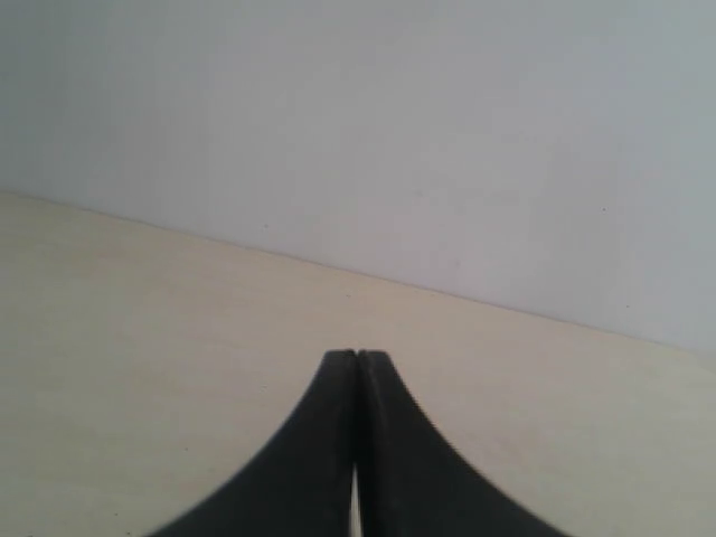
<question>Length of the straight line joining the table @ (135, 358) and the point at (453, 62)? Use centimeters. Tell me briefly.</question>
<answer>Straight line: 43.4 centimetres.</answer>
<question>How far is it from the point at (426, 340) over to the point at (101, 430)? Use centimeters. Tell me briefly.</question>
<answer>Best guess: 33.8 centimetres.</answer>
